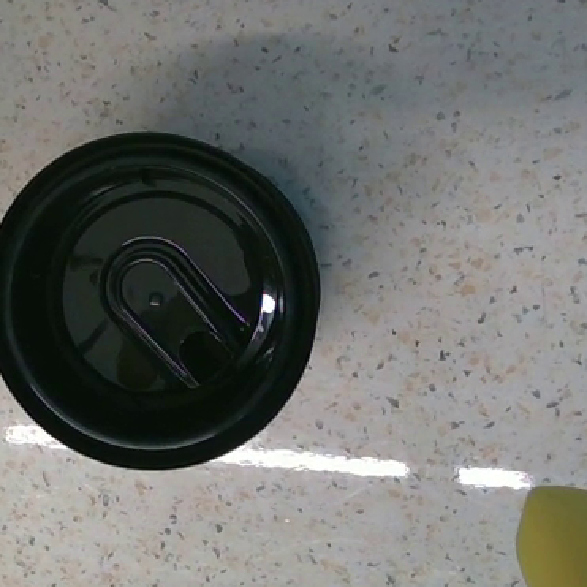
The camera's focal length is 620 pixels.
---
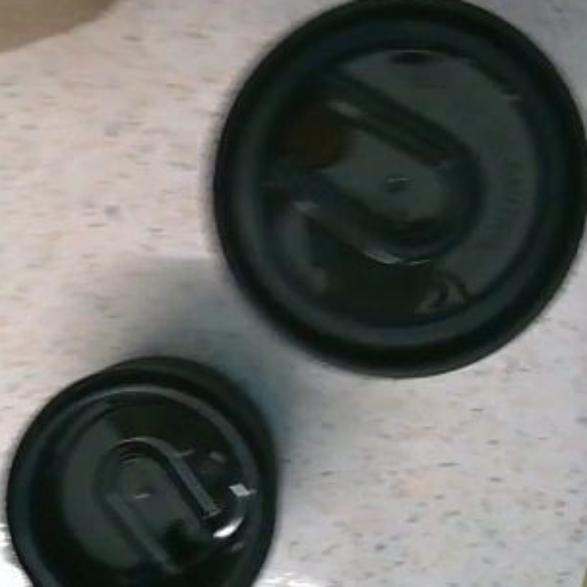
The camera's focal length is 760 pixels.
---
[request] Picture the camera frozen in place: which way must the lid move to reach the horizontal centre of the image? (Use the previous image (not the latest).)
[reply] right
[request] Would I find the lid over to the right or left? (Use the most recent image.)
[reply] right
